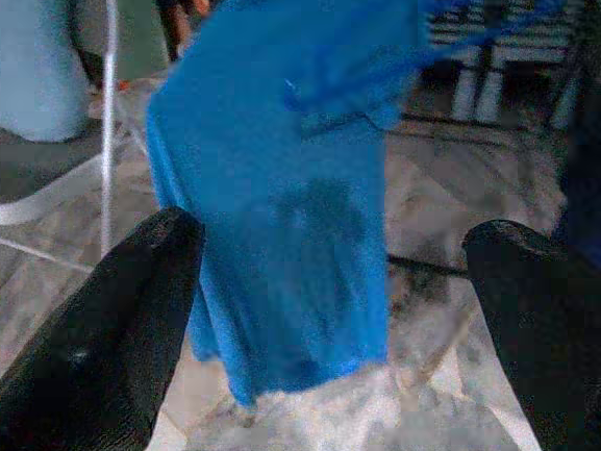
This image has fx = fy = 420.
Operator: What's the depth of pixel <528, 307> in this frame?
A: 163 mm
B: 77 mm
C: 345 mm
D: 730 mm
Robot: B
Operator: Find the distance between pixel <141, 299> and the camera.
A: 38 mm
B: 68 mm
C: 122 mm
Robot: B
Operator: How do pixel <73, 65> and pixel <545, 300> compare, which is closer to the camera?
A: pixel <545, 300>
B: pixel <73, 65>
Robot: A
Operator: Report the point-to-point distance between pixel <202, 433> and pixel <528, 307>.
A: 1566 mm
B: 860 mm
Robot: B
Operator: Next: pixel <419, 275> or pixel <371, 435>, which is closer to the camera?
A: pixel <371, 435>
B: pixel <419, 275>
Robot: A
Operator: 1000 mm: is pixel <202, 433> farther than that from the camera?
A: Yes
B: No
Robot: B
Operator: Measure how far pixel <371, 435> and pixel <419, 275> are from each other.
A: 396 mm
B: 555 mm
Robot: A
